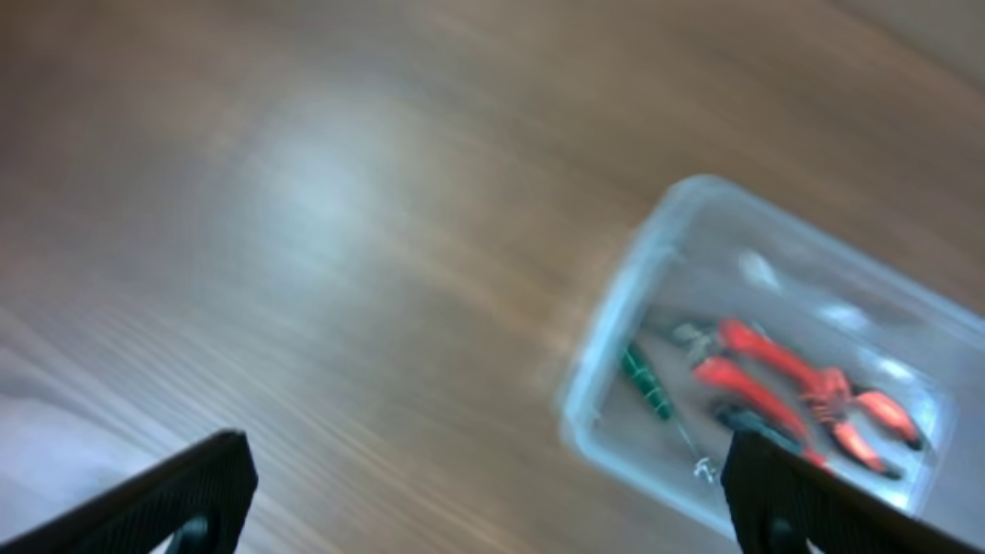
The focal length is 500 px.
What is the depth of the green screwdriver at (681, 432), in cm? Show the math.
Physical span ≈ 12.0 cm
Opposite edges: (625, 350), (714, 479)
Span in pixels = √((714 - 625)² + (479 - 350)²) = 157 px
Depth = focal length · physical span / span in pixels = 500 · 12.0 / 157 = 38.2 cm
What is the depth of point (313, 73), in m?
0.389
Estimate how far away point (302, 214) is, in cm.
37.7
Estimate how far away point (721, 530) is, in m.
0.376
